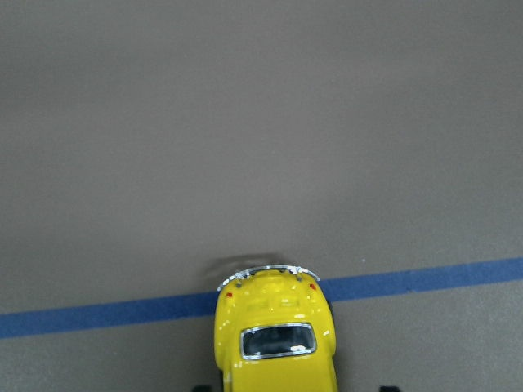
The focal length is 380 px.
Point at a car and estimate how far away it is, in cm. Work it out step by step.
Location: (274, 334)
Endpoints: (214, 328), (333, 328)
Size in pixels = 333 - 214 = 119 px
Real size ≈ 4.5 cm
Depth = focal length × real size / size in pixels = 380 × 4.5 / 119 = 14.4 cm
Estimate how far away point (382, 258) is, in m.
0.168
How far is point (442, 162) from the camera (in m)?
0.172
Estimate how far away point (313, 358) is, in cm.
13.1
